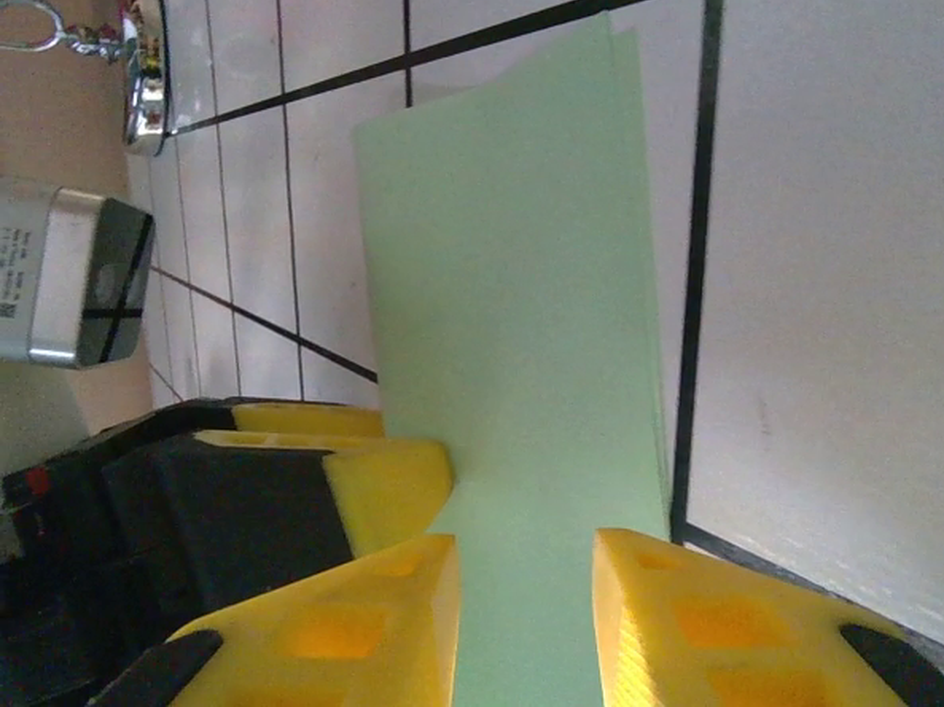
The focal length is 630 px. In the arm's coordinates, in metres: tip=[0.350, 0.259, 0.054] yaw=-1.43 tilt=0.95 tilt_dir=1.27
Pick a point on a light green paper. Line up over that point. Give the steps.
Light green paper: at (507, 214)
Going straight down, the gripper lands at: (695, 496)
Offset right in the image ≈ -0.053 m
Offset up in the image ≈ 0.057 m
Image right, in the arm's axes = (cos(yaw), sin(yaw)) = (cos(-1.43), sin(-1.43)) = (0.140, -0.990)
Image up, in the arm's axes = (-sin(yaw), cos(yaw)) = (0.990, 0.140)
Move = offset right * image right + offset up * image up = -0.053 * (0.140, -0.990) + 0.057 * (0.990, 0.140) = (0.049, 0.060) m
New position = tip + move = (0.350, 0.259) + (0.049, 0.060) = (0.399, 0.319) m
Length of the move = sqrt(0.049^2 + 0.060^2) = 0.077 m
Lined up to begin with (within 0.02 m)? 0.077 >= 0.02, so no
